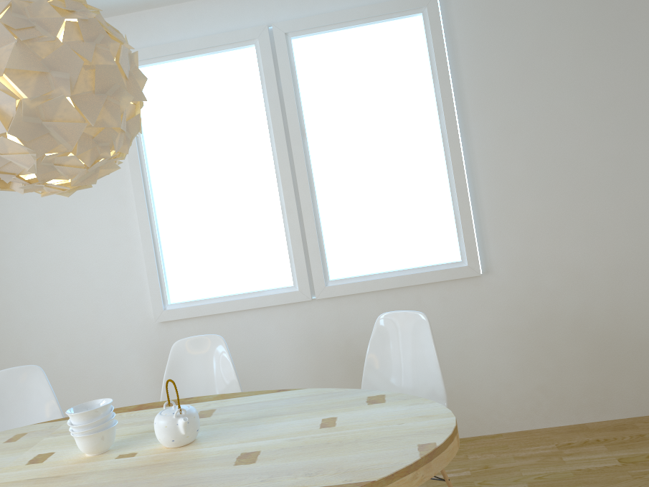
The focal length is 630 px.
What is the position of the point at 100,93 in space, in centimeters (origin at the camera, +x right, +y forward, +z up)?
(-64, 178, 43)

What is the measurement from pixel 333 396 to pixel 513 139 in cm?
190

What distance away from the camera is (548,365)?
11.7ft

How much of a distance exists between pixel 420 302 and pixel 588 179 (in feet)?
3.73

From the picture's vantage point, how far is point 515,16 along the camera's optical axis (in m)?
3.44

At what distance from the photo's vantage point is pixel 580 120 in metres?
3.46

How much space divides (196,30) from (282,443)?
253cm

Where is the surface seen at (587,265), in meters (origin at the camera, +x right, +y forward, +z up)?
(1.45, 3.51, -0.12)

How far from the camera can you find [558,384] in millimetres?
3579

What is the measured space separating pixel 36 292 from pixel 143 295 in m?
0.66

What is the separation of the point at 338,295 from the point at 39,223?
1838 mm

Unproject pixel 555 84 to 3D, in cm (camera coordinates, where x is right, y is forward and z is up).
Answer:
(127, 345, 87)

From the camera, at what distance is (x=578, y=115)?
345 cm

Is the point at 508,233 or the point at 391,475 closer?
the point at 391,475

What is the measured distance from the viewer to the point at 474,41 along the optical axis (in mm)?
3471

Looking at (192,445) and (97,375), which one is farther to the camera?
(97,375)

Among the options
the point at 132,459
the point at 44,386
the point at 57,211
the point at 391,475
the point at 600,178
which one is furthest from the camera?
the point at 57,211

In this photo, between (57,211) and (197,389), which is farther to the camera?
(57,211)

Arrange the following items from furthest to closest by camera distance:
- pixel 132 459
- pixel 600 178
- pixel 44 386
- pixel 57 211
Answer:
pixel 57 211 > pixel 600 178 > pixel 44 386 > pixel 132 459

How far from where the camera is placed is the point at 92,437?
6.88 feet

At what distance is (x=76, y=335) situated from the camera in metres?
3.80

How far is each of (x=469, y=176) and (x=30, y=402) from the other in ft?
8.23

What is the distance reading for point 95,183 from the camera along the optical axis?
6.59ft
